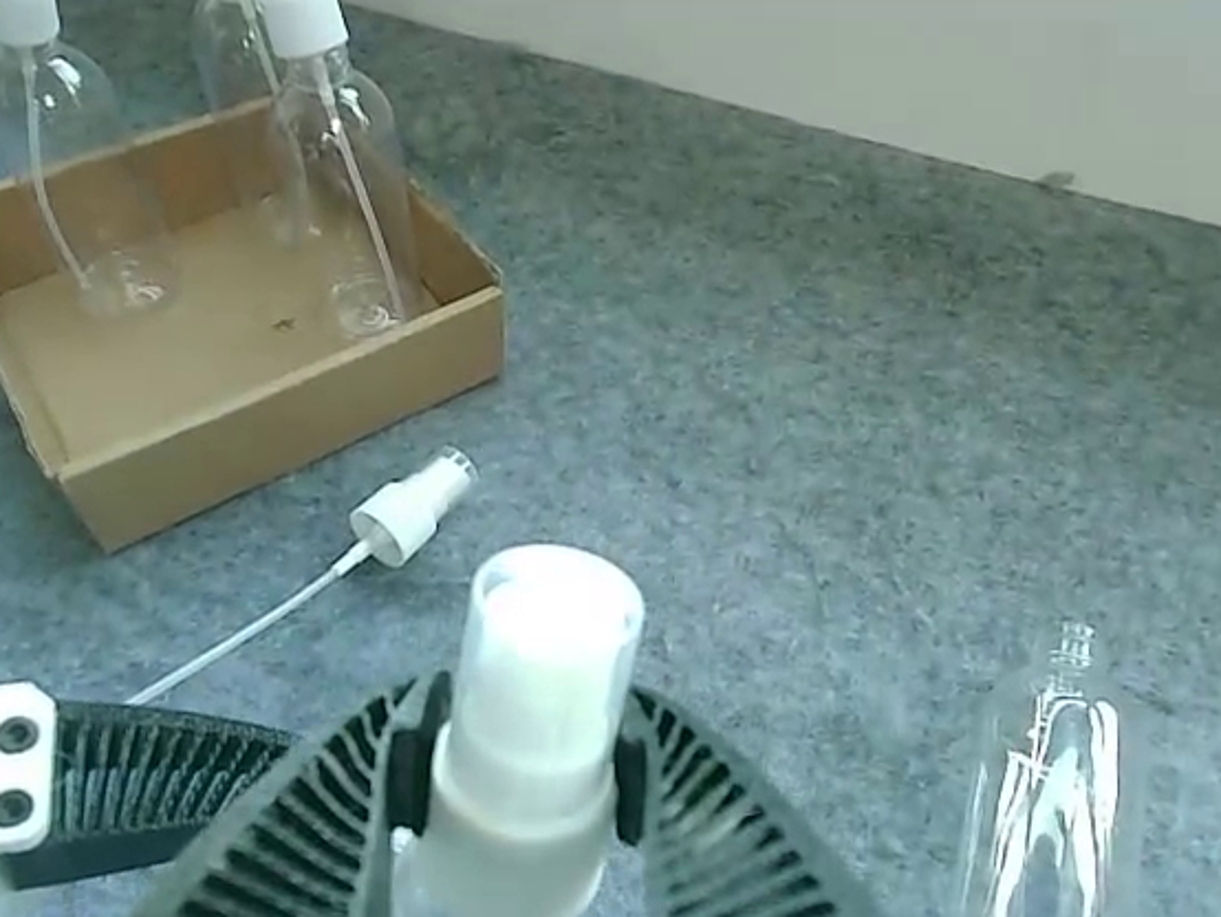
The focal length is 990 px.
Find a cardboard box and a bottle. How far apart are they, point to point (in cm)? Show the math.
Cardboard box: at (281, 393), depth ≈ 30.7 cm
Bottle: at (51, 93), depth ≈ 31.6 cm
Difference in the image plane ≈ 12.2 cm
Depth difference = 31.6 − 30.7 = 0.9 cm
Total distance = √(difference in the image plane² + depth difference²) = √(12.2² + 0.9²) = 12.2 cm
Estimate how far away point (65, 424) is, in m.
0.35
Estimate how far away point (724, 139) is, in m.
0.46
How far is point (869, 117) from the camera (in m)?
0.46
